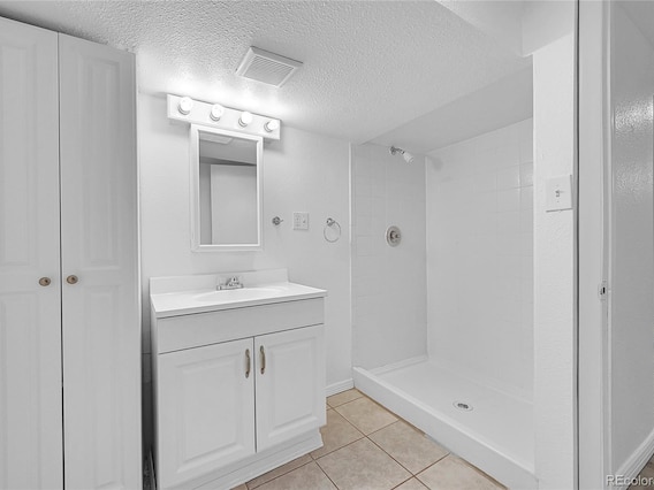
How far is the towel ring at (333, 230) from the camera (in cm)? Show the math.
Opposite edges: (332, 217), (332, 243)
True span ~ 20.4 cm
Span in pixels = 243 - 217 = 26 px
Focal length ~ 300 px
Depth = focal length * true span / span in pixels = 300 * 20.4 / 26 = 235.4 cm
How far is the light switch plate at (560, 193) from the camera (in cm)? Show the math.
Opposite edges: (558, 176), (558, 211)
True span ~ 14.4 cm
Span in pixels = 211 - 176 = 35 px
Depth = focal length * true span / span in pixels = 300 * 14.4 / 35 = 123.4 cm
